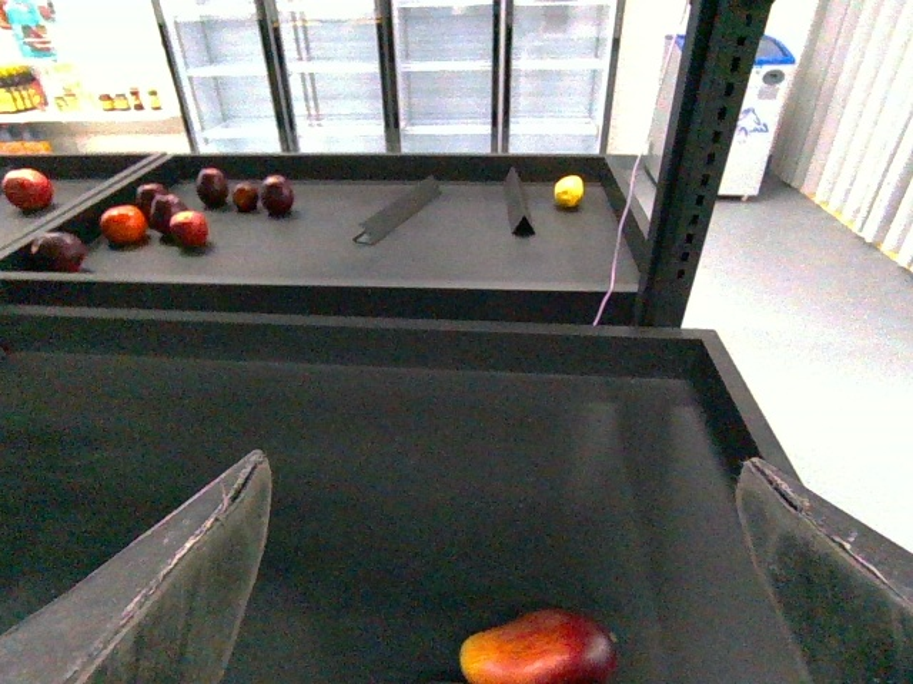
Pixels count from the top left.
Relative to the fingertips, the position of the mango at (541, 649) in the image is lower.
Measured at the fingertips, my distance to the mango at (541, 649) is 15.7 inches.
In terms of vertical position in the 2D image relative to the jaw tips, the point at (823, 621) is further down.
